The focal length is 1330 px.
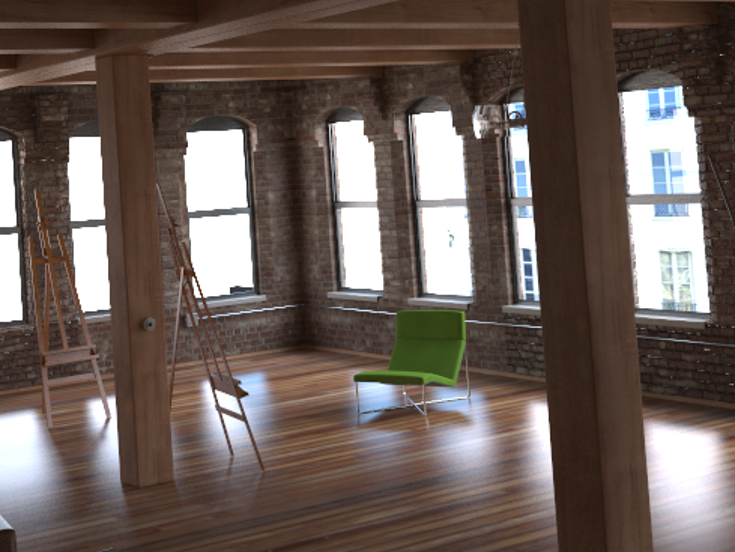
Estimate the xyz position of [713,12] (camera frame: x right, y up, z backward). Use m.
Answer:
(2.80, 2.14, -10.94)

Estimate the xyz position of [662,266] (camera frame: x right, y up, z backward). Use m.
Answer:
(2.55, 0.10, -12.02)

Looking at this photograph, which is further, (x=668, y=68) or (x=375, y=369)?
(x=375, y=369)

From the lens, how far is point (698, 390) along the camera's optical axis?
38.3 ft

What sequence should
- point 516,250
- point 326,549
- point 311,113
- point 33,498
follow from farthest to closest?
point 311,113, point 516,250, point 33,498, point 326,549

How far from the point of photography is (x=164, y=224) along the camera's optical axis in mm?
15057

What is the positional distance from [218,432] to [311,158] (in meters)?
5.17

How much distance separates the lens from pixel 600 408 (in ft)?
19.6

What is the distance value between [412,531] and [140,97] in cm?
358

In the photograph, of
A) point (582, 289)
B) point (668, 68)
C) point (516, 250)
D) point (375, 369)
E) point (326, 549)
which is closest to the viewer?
point (582, 289)

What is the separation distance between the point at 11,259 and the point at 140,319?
512 centimetres

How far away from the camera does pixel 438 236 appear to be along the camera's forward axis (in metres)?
14.4

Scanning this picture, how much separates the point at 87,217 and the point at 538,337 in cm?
512

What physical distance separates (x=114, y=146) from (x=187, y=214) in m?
5.93

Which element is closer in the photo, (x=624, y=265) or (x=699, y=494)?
(x=624, y=265)

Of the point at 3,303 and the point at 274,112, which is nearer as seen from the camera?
the point at 3,303

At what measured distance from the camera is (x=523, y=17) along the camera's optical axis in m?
6.02

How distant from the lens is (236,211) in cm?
1580

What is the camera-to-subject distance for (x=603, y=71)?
5.97 metres

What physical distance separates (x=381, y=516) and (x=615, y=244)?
3.17 meters

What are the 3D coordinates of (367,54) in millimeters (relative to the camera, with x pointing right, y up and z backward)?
(8, 2080, -12508)

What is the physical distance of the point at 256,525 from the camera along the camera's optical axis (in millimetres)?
8467

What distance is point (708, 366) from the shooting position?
1155 cm
